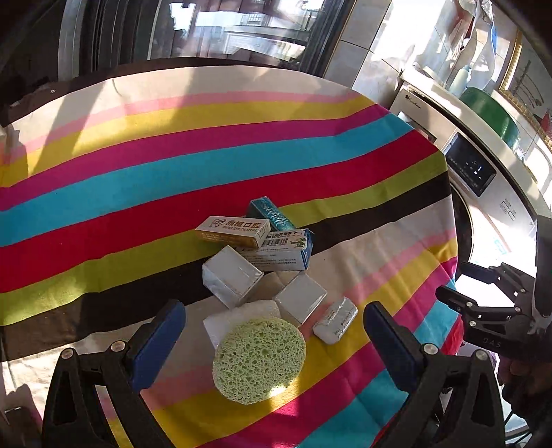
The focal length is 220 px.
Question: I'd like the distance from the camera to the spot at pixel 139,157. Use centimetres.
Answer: 25.5

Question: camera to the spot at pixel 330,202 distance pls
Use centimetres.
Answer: 35.1

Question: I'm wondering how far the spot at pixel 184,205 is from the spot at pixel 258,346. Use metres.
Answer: 0.204

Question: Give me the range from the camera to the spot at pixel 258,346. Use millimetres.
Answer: 127

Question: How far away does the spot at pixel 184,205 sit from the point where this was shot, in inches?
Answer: 10.3

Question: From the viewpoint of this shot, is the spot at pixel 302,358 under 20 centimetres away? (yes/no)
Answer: Yes.

